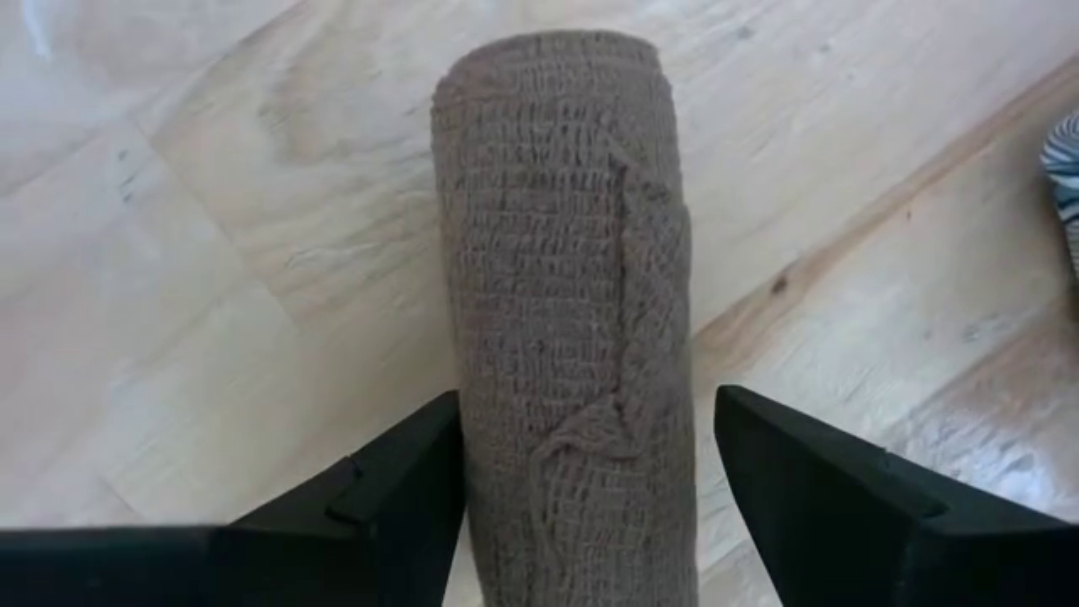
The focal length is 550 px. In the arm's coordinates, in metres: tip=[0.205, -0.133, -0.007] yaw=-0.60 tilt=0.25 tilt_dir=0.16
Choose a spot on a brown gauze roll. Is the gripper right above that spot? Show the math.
Brown gauze roll: pixel (565, 287)
Spot straight below the gripper: (594, 403)
Gap right in the picture ≈ -0.012 m
Gap up in the picture ≈ 0.026 m
Picture right, in the arm's axes = (cos(yaw), sin(yaw)) = (cos(-0.60), sin(-0.60)) = (0.825, -0.565)
Picture up, in the arm's axes = (-sin(yaw), cos(yaw)) = (0.565, 0.825)
Move = gap right · picture right + gap up · picture up = -0.012 · (0.825, -0.565) + 0.026 · (0.565, 0.825) = (0.005, 0.028) m
New position = tip + move = (0.205, -0.133) + (0.005, 0.028) = (0.210, -0.105) m
Length of the move = √(0.005² + 0.028²) = 0.028 m
Lined up (within 0.02 m)? 0.028 ≥ 0.02, so no
